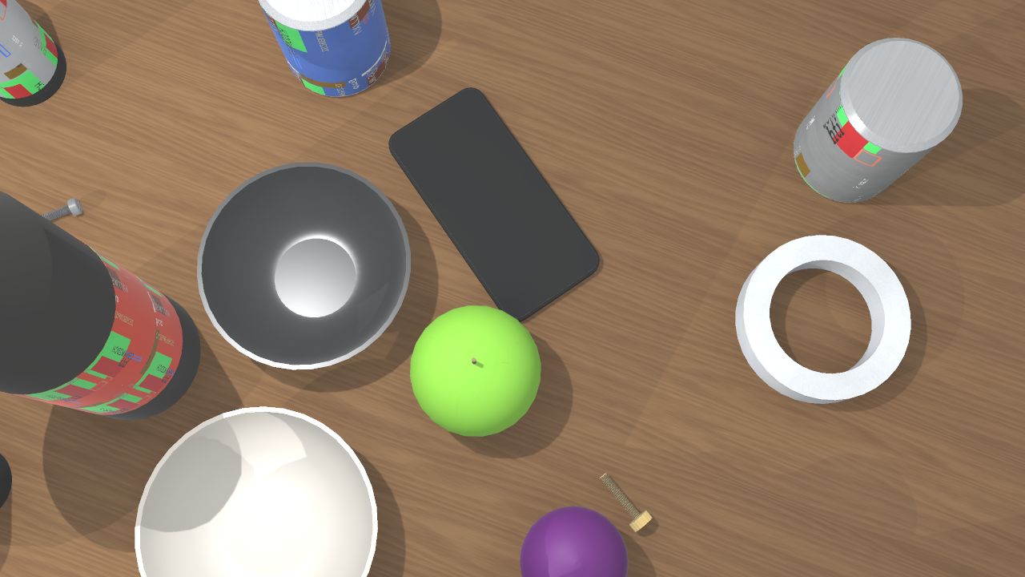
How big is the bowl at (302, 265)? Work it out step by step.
Physical size ≈ 13.6 cm
Edge pixels: (197, 265), (410, 265)
Size in pixels = 410 - 197 = 213 px
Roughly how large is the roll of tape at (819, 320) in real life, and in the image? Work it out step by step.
Physical size ≈ 11.4 cm
Edge pixels: (746, 357), (899, 281)
Size in pixels = √((899 - 746)² + (357 - 281)²) = 171 px
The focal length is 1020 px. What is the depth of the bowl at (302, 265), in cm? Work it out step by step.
Depth = focal length × physical size / size in pixels = 1020 × 13.6 / 213 = 65.1 cm
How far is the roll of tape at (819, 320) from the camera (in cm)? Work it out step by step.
Depth = focal length × physical size / size in pixels = 1020 × 11.4 / 171 = 68.0 cm
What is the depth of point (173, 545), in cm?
64.1
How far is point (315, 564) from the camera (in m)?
0.653
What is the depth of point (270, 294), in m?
0.690
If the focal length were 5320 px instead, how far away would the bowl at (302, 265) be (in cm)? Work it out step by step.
Depth = focal length × physical size / size in pixels = 5320 × 13.6 / 213 = 339.7 cm
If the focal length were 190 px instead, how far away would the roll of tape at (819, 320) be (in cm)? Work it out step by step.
Depth = focal length × physical size / size in pixels = 190 × 11.4 / 171 = 12.7 cm
